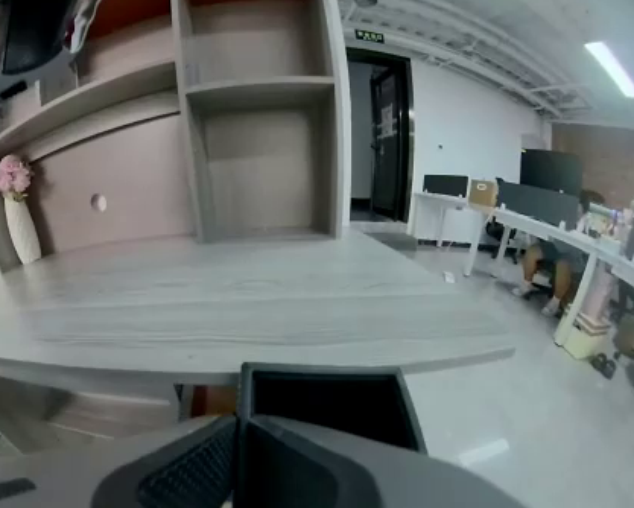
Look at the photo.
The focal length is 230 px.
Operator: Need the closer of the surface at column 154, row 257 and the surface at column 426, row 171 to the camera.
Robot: The surface at column 154, row 257 is nearer the lens.
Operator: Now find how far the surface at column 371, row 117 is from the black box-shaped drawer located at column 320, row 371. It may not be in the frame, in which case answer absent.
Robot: I'd say 14.3 feet.
